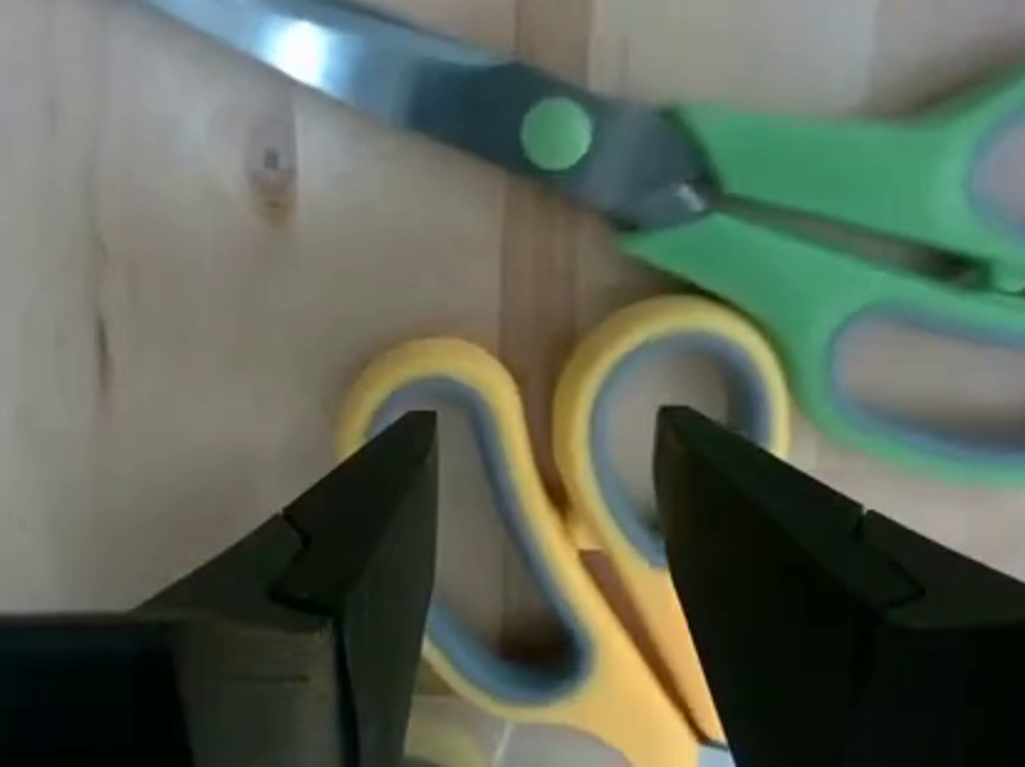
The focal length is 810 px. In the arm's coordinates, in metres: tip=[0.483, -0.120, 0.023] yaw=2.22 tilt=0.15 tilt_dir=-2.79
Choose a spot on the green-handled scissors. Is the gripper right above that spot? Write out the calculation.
Green-handled scissors: pixel (786, 199)
Where the gripper would land: (546, 402)
Gap right in the picture ≈ 0.035 m
Gap up in the picture ≈ 0.033 m
Picture right, in the arm's axes = (cos(yaw), sin(yaw)) = (cos(2.22), sin(2.22)) = (-0.605, 0.797)
Picture up, in the arm's axes = (-sin(yaw), cos(yaw)) = (-0.797, -0.605)
Move = gap right × picture right + gap up × picture up = 0.035 × (-0.605, 0.797) + 0.033 × (-0.797, -0.605) = (-0.047, 0.008) m
Target = tip + move = (0.483, -0.120) + (-0.047, 0.008) = (0.436, -0.112) m
Length of the move = √((-0.047)² + 0.008²) = 0.048 m
Lined up (within 0.02 m)? 0.048 ≥ 0.02, so no
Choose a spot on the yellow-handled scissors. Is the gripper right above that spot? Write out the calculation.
Yellow-handled scissors: pixel (550, 525)
Where the gripper would land: (546, 402)
Gap right in the picture ≈ 0.001 m
Gap up in the picture ≈ -0.022 m
Picture right, in the arm's axes = (cos(yaw), sin(yaw)) = (cos(2.22), sin(2.22)) = (-0.605, 0.797)
Picture up, in the arm's axes = (-sin(yaw), cos(yaw)) = (-0.797, -0.605)
Move = gap right × picture right + gap up × picture up = 0.001 × (-0.605, 0.797) + (-0.022) × (-0.797, -0.605) = (0.017, 0.014) m
Target = tip + move = (0.483, -0.120) + (0.017, 0.014) = (0.500, -0.106) m
Length of the move = √(0.017² + 0.014²) = 0.022 m
Lined up (within 0.02 m)? 0.022 ≥ 0.02, so no
